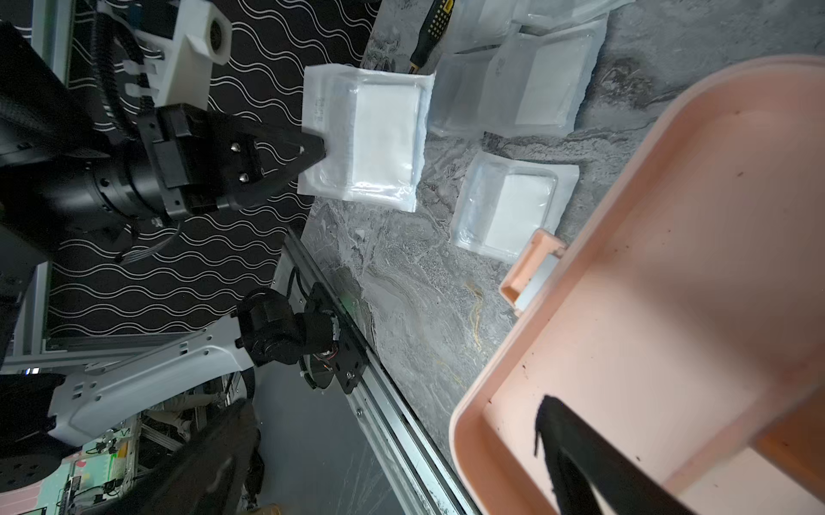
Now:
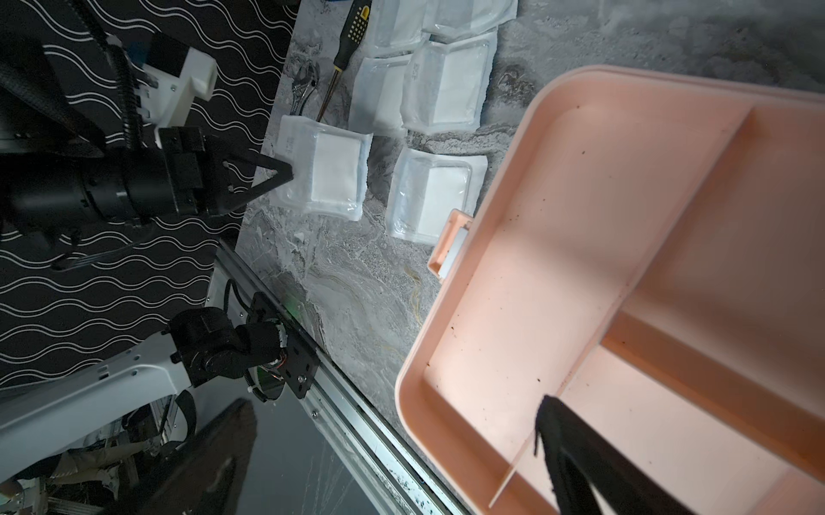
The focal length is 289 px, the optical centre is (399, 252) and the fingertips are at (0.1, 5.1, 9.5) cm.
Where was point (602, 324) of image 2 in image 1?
[753, 412]
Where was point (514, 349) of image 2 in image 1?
[605, 410]
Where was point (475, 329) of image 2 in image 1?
[554, 374]
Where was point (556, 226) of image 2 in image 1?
[684, 268]
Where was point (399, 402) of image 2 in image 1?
[454, 436]
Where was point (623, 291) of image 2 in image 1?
[794, 373]
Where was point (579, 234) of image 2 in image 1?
[722, 283]
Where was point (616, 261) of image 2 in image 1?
[784, 328]
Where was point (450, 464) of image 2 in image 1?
[499, 511]
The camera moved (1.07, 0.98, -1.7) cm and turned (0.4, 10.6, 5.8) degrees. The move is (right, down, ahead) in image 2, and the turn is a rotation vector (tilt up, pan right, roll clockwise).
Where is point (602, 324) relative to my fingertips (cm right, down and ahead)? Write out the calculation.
Match in image 1: (753, 412)
Lens distortion: small
With the camera's turn undone = (753, 412) rotated by (-0.4, -10.6, -5.8) degrees = (655, 358)
Parallax in x = 655 − 602 = 53 px
Pixels from centre = 655 − 399 = 256 px
Depth = (focal length × move right − pixels from centre × move ahead) / parallax = (289 × 1.07 − 256 × (-1.7)) / 53 = (309.23 − (-435.2)) / 53 = 744.43 / 53 = 14.0 cm
Right of the camera ≈ 9.9 cm
Down from the camera ≈ 3.3 cm
Offset = (right, down, depth) − fingertips = (9.9, 3.3, 14.0) − (0.1, 5.1, 9.5) = (9.8, -1.8, 4.5) cm
Between the fingers? no
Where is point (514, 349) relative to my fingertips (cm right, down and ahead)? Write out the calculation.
Match in image 1: (605, 410)
Lens distortion: small
With the camera's turn undone = (605, 410) rotated by (-0.4, -10.6, -5.8) degrees = (546, 379)
Parallax in x = 546 − 514 = 32 px
Pixels from centre = 546 − 399 = 147 px
Depth = (focal length × move right − pixels from centre × move ahead) / parallax = (289 × 1.07 − 147 × (-1.7)) / 32 = (309.23 − (-249.9)) / 32 = 559.13 / 32 = 17.5 cm
Right of the camera ≈ 7.0 cm
Down from the camera ≈ 5.5 cm
Offset = (right, down, depth) − fingertips = (7.0, 5.5, 17.5) − (0.1, 5.1, 9.5) = (6.9, 0.4, 8.0) cm
Between the fingers? no
